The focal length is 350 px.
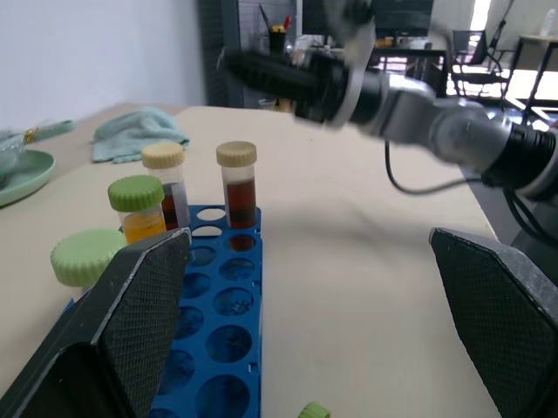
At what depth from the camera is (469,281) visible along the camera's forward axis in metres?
0.082

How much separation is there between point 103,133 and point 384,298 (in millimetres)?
583

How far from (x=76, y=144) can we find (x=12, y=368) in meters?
0.514

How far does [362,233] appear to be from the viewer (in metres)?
0.376

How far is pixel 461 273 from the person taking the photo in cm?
8.6

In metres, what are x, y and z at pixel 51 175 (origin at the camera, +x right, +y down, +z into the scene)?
(-0.336, -0.055, 0.497)

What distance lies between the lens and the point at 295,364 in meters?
0.237

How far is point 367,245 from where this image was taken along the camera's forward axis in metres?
0.358

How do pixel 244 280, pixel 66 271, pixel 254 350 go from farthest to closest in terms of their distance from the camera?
pixel 244 280
pixel 254 350
pixel 66 271

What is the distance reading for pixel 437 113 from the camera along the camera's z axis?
0.302m

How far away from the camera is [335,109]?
29.8 centimetres

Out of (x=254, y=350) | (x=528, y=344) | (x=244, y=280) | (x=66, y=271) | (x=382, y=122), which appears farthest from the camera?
(x=382, y=122)

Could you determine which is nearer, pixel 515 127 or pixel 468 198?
pixel 515 127

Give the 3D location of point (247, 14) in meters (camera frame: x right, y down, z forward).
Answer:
(-0.124, -0.738, 1.260)

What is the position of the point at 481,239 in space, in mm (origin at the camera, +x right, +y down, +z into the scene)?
(50, 6, 84)

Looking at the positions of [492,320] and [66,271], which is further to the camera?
[66,271]

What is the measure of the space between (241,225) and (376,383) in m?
0.163

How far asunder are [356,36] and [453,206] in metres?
0.266

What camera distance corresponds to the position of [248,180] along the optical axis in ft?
0.943

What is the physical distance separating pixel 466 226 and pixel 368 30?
9.72 inches

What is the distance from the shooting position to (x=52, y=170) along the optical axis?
1.650ft

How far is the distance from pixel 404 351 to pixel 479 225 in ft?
0.710

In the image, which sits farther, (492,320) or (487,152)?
(487,152)
